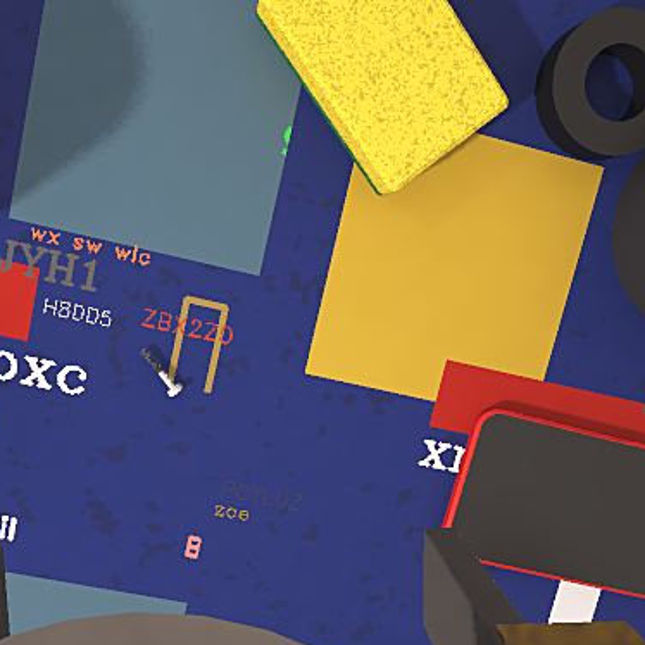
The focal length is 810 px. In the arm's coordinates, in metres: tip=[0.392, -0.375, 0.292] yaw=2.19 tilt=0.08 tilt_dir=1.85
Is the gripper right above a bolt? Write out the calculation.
Bolt: at (162, 375)
Going straight down, the gripper lands at: (209, 376)
Gap right in the image ≈ -0.020 m
Gap up in the image ≈ 0.002 m
Image right, in the arm's axes = (cos(yaw), sin(yaw)) = (cos(2.19), sin(2.19)) = (-0.580, 0.814)
Image up, in the arm's axes = (-sin(yaw), cos(yaw)) = (-0.814, -0.580)
Move = gap right · image right + gap up · image up = -0.020 · (-0.580, 0.814) + 0.002 · (-0.814, -0.580) = (0.010, -0.017) m
Target = tip + move = (0.392, -0.375) + (0.010, -0.017) = (0.402, -0.392) m
Distance to move = √(0.010² + (-0.017)²) = 0.01972 m
Lined up (within 0.02 m)? 0.01972 < 0.02, so yes
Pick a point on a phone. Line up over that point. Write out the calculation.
Phone: at (604, 509)
Going straight down, the gripper lands at: (209, 376)
Gap right in the image ≈ 0.191 m
Gap up in the image ≈ -0.072 m
Image right, in the arm's axes = (cos(yaw), sin(yaw)) = (cos(2.19), sin(2.19)) = (-0.580, 0.814)
Image up, in the arm's axes = (-sin(yaw), cos(yaw)) = (-0.814, -0.580)
Move = gap right · image right + gap up · image up = 0.191 · (-0.580, 0.814) + (-0.072) · (-0.814, -0.580) = (-0.052, 0.197) m
Target = tip + move = (0.392, -0.375) + (-0.052, 0.197) = (0.340, -0.178) m
Distance to move = √((-0.052)² + 0.197²) = 0.204 m
Already lined up (within 0.02 m)? 0.204 ≥ 0.02, so no
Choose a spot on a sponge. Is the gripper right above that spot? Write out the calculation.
Sponge: at (387, 78)
Going straight down, the gripper lands at: (209, 376)
Gap right in the image ≈ 0.077 m
Gap up in the image ≈ 0.124 m
Image right, in the arm's axes = (cos(yaw), sin(yaw)) = (cos(2.19), sin(2.19)) = (-0.580, 0.814)
Image up, in the arm's axes = (-sin(yaw), cos(yaw)) = (-0.814, -0.580)
Move = gap right · image right + gap up · image up = 0.077 · (-0.580, 0.814) + 0.124 · (-0.814, -0.580) = (-0.146, -0.009) m
Target = tip + move = (0.392, -0.375) + (-0.146, -0.009) = (0.246, -0.384) m
Distance to move = √((-0.146)² + (-0.009)²) = 0.146 m
Lined up (within 0.02 m)? 0.146 ≥ 0.02, so no
